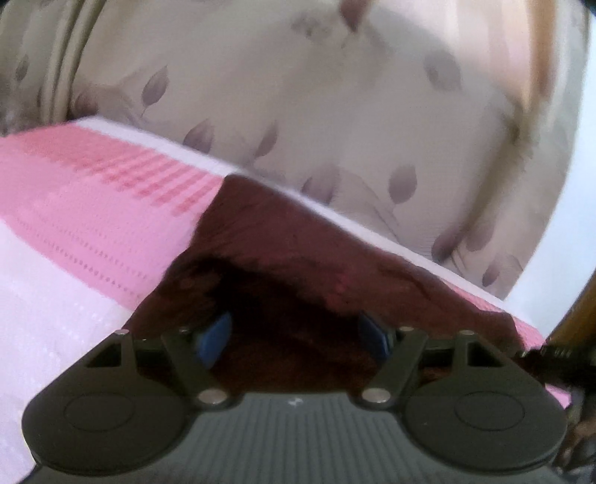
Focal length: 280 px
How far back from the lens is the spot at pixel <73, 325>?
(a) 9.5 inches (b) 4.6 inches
b
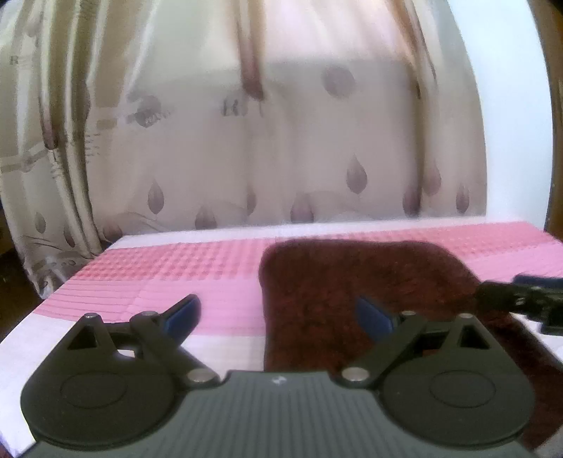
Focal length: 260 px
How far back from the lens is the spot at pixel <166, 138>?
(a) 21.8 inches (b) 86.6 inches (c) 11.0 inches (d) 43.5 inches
a
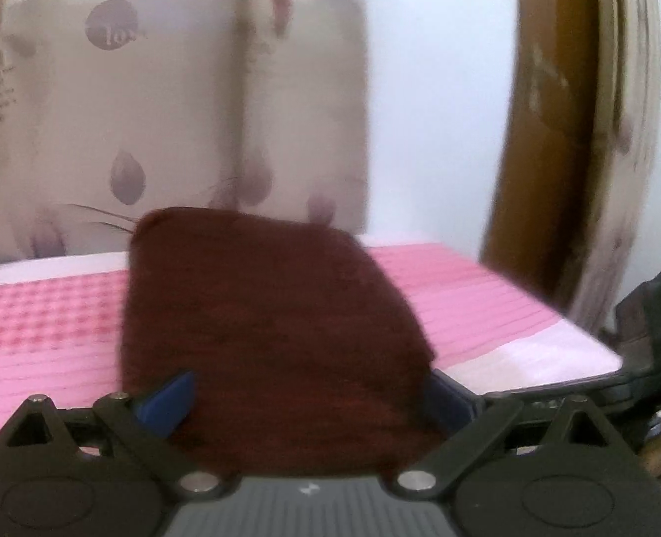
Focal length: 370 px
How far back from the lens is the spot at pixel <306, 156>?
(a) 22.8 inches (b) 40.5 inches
a
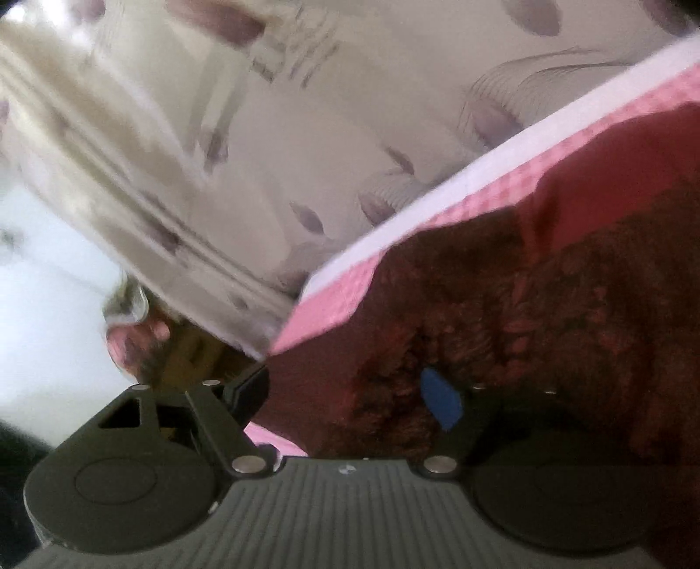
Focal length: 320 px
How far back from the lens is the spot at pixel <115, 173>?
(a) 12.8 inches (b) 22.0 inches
b
